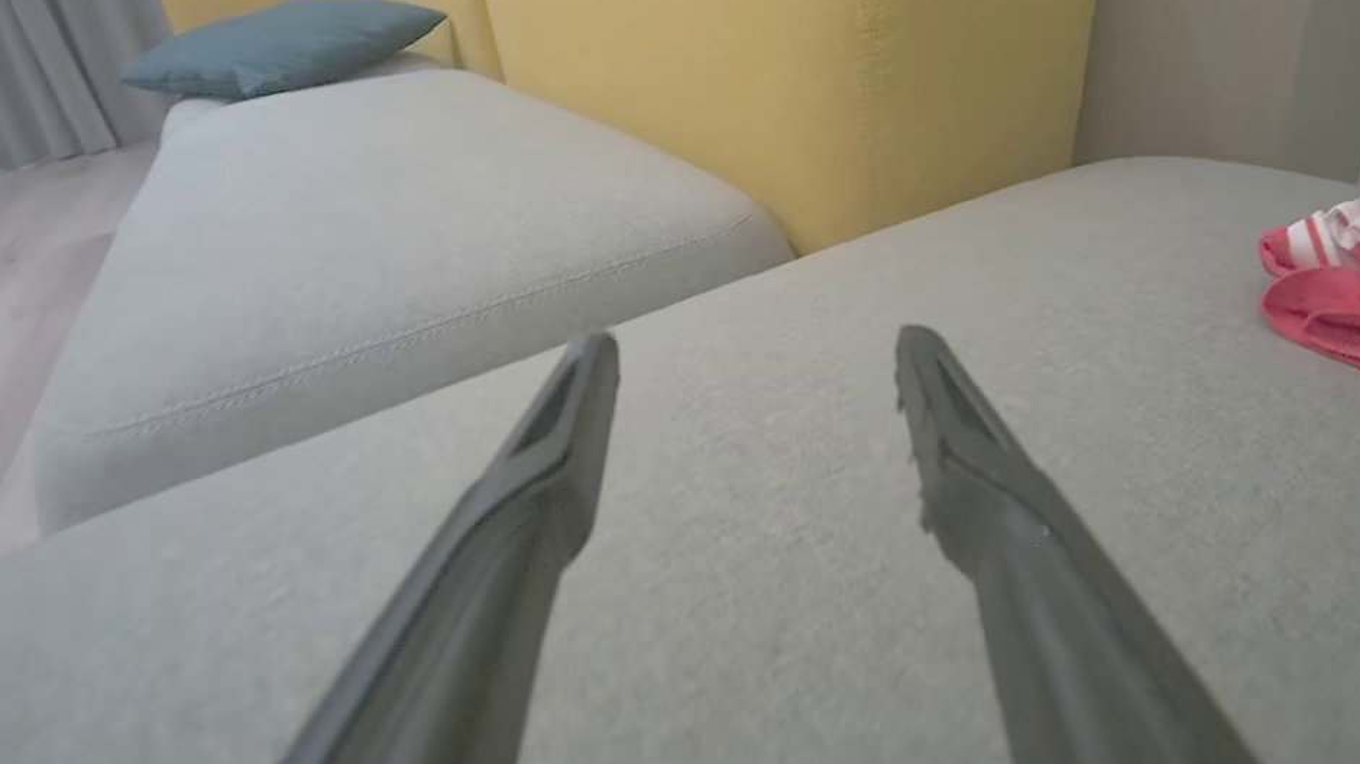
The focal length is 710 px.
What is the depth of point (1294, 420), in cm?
25.6
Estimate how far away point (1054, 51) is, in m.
0.65
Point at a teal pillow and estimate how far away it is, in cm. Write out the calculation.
Location: (298, 44)
Edges: (123, 78), (444, 14)
Span in pixels = sqrt((444 - 123)^2 + (78 - 14)^2) = 327 px
Actual span ≈ 66.3 cm
Depth = focal length * actual span / span in pixels = 710 * 66.3 / 327 = 144.0 cm
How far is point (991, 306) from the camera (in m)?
0.35
